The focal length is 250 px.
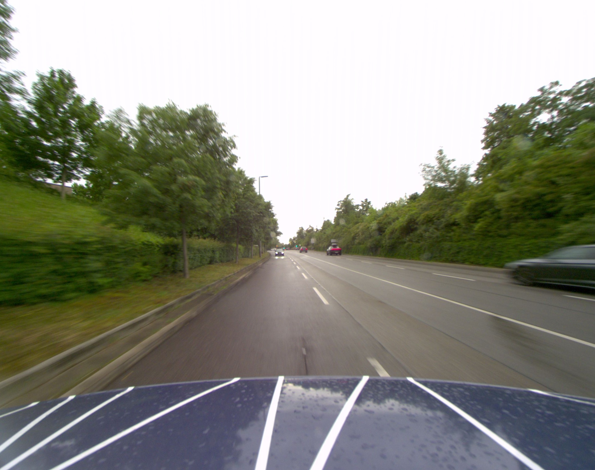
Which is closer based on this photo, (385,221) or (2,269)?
(2,269)

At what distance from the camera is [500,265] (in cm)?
1380

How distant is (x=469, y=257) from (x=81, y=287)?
18840mm

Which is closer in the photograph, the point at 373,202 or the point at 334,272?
the point at 334,272

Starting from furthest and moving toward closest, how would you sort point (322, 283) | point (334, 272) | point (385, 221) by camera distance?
point (385, 221)
point (334, 272)
point (322, 283)

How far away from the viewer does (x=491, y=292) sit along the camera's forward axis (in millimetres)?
8639

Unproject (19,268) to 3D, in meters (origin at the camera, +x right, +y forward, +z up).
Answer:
(-4.50, 3.73, -0.54)

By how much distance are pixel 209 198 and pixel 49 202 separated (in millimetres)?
12230

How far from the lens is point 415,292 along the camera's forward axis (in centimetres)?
893

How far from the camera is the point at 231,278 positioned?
11.9 metres

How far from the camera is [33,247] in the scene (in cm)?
385

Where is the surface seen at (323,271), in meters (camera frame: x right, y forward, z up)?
(1.69, 16.99, -2.53)

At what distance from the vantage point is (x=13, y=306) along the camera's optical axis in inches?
144

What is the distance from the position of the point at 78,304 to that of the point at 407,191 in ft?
125

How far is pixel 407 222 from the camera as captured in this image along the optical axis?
24.1 m

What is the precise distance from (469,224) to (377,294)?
12.2 metres

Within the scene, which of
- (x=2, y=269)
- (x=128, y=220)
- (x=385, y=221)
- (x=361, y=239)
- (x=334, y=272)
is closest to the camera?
(x=2, y=269)

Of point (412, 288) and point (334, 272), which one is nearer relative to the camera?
point (412, 288)

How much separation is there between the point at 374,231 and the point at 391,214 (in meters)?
2.81

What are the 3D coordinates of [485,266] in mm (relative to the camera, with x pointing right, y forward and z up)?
(10592, 14862, -1868)

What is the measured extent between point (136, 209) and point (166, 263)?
2.22 metres

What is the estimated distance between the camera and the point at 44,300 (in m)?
4.02

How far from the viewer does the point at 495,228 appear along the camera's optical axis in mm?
15085
